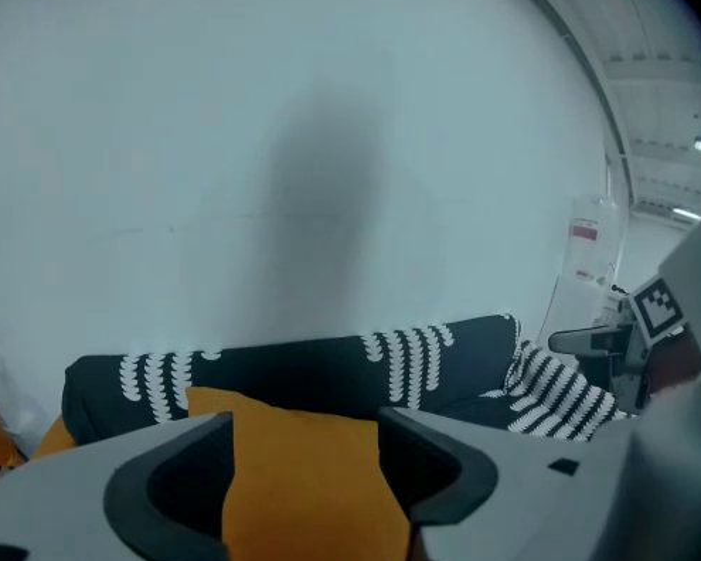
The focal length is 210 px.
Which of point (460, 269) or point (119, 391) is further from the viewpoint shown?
point (460, 269)

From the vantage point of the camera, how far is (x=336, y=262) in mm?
481

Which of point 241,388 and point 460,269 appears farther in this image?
point 460,269

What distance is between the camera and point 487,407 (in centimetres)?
65.2

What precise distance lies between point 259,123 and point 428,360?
70.1 centimetres

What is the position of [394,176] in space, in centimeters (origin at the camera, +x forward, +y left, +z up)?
(49.3, -10.7, 24.4)

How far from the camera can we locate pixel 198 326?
1.242 feet

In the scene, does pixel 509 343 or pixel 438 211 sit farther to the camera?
pixel 509 343

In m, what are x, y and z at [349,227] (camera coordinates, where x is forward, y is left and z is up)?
(0.475, 0.002, 0.117)

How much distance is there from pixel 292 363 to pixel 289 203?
344 millimetres

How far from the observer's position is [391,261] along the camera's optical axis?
1.776 ft

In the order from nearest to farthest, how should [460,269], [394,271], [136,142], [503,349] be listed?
[136,142], [394,271], [460,269], [503,349]

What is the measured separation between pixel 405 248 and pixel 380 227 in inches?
3.65

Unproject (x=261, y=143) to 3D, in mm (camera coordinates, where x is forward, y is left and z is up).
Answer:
(361, 160, 271)

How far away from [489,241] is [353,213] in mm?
511

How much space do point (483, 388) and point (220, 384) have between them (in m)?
0.876

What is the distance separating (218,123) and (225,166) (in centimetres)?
8.9

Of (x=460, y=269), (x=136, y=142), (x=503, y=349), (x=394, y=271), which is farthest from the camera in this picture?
(x=503, y=349)

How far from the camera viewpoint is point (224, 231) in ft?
1.211

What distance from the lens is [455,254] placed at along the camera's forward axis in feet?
2.066

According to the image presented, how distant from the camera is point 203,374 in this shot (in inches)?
13.88

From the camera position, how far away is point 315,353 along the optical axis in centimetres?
46.8

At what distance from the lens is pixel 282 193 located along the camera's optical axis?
0.401 metres
